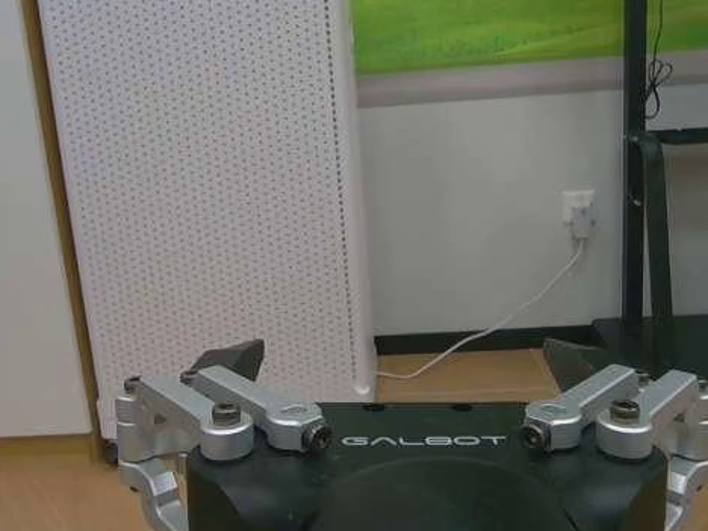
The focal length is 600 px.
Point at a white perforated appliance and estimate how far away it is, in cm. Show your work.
Position in the image: (198, 153)
Endpoints: (65, 179), (357, 138)
Span in the image = sqrt((357 - 65)^2 + (179 - 138)^2) = 295 px
Real span: about 55.2 cm
Depth = focal length * real span / span in the image = 600 * 55.2 / 295 = 112.3 cm
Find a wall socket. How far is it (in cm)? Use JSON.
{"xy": [580, 211], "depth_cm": 154.5}
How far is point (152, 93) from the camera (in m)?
1.075
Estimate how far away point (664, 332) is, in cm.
129.5
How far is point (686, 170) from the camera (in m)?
1.539
